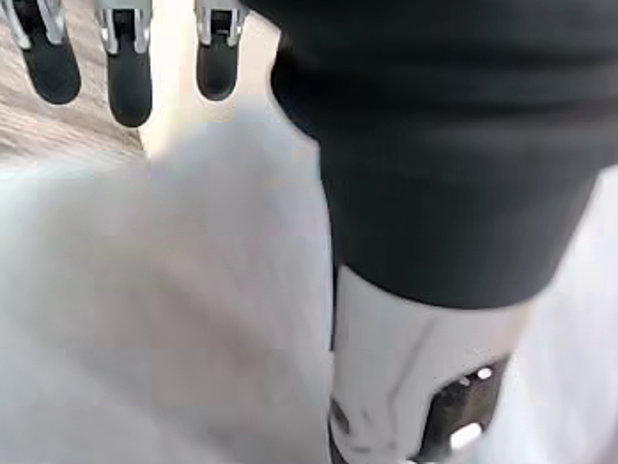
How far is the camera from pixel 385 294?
0.252 ft

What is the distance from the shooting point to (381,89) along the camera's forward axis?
0.062 meters

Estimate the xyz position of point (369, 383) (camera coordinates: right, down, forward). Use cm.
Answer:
(0.9, 2.4, 8.8)

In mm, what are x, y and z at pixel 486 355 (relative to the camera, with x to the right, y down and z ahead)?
(26, 18, 87)

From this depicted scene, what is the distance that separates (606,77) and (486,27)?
19mm

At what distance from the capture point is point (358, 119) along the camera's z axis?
6.4 cm

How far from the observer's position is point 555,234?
76 millimetres

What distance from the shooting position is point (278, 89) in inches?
2.77

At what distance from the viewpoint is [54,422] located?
108 mm

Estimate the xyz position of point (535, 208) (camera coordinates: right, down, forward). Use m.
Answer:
(0.027, -0.003, 0.071)

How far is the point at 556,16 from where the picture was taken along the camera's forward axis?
5.9cm

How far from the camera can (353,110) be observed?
0.209 ft

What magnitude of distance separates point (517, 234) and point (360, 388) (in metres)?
0.035

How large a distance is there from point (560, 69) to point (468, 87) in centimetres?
1.0

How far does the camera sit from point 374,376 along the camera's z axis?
87mm
